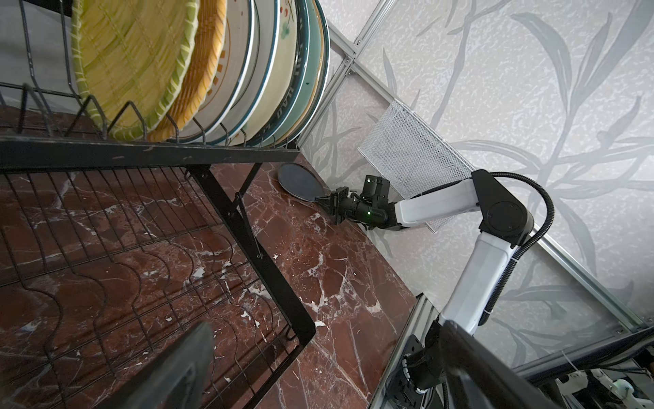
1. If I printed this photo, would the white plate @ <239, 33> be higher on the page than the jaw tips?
Yes.
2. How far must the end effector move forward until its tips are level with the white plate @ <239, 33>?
0.177 m.
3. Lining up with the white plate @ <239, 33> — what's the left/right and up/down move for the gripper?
0.075 m to the left, 0.122 m up.
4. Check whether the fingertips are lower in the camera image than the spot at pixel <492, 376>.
No.
